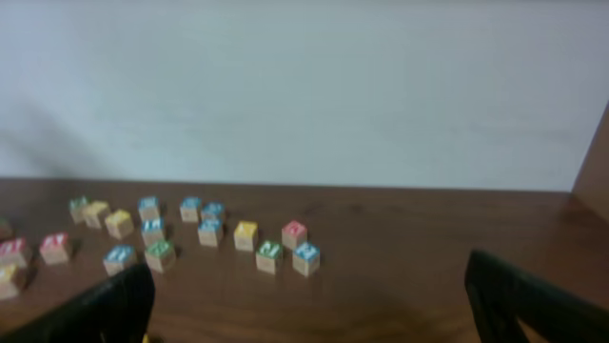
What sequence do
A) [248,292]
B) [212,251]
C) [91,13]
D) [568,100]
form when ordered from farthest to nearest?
1. [568,100]
2. [91,13]
3. [212,251]
4. [248,292]

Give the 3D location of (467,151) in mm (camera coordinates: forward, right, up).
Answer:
(622, 336, 39)

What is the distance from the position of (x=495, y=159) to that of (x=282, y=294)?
51.0 cm

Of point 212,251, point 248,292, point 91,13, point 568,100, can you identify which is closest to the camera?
point 248,292

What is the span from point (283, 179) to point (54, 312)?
600 mm

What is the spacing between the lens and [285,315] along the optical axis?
0.390m

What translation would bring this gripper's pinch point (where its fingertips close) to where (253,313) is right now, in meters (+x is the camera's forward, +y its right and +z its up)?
(0.298, -0.061, -0.148)

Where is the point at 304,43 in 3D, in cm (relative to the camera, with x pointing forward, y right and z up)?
(53.5, 0.6, 22.0)

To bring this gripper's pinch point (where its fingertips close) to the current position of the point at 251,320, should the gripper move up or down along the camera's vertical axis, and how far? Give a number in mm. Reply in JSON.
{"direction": "down", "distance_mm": 153}

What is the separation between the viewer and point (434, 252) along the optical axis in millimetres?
490

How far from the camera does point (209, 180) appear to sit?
2.205 ft

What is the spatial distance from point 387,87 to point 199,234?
417mm

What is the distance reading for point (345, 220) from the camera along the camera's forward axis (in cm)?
56.1

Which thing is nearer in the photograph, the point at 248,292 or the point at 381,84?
the point at 248,292

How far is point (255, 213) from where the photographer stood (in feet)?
1.885

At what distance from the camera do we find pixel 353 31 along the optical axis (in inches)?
20.65

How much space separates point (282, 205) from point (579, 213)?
1.869 ft

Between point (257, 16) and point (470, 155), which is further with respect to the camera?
point (470, 155)

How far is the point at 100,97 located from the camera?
1.936 ft

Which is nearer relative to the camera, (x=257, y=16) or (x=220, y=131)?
(x=257, y=16)

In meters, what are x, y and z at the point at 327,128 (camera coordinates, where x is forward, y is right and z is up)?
(0.608, 0.052, 0.082)

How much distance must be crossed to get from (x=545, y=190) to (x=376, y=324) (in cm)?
53.6

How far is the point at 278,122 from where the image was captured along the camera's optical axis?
0.605 metres

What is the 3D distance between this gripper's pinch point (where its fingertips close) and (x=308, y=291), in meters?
0.355

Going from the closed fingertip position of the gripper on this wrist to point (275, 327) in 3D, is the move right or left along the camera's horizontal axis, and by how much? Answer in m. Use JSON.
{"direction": "left", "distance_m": 0.032}

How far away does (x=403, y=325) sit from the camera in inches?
14.96

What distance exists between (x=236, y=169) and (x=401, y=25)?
1.359 feet
